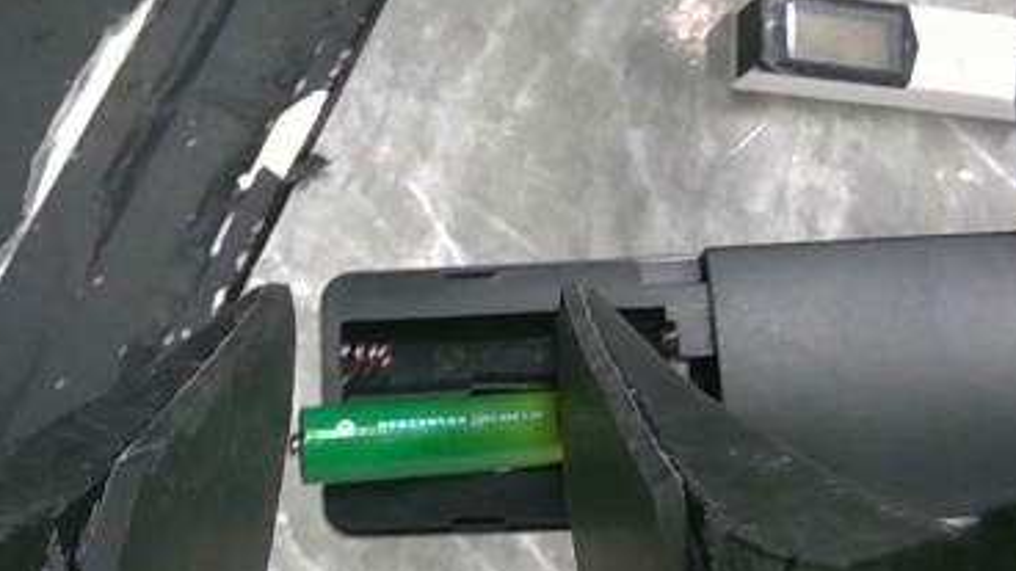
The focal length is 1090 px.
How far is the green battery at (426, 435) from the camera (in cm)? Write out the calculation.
Real span ≈ 1.0 cm
Endpoints: (424, 398), (430, 475)
Apparent span = √((430 − 424)² + (475 − 398)²) = 77 px
Depth = focal length × real span ÷ apparent span = 1090 × 1.0 ÷ 77 = 14.2 cm
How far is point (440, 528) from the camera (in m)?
0.15
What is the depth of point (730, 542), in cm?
6.7
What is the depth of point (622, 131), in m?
0.36
